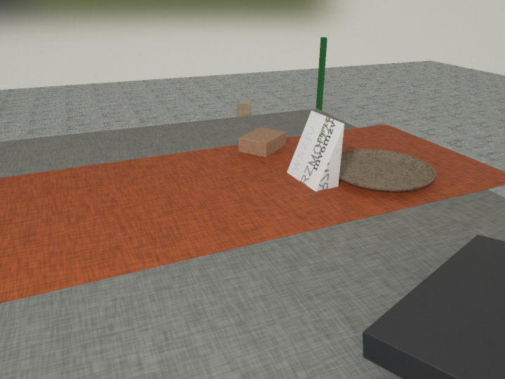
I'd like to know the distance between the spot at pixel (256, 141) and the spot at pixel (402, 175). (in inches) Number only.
7.8

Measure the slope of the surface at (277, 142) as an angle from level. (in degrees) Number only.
89

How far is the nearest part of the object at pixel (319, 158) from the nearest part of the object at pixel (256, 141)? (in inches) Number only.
2.3

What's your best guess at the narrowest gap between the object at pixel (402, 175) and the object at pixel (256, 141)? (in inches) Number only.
3.4

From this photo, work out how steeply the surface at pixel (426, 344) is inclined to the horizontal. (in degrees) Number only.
8

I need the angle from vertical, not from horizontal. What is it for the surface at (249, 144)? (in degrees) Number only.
0

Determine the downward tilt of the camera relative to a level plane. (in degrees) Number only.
25

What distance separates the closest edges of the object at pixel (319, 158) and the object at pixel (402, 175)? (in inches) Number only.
0.2

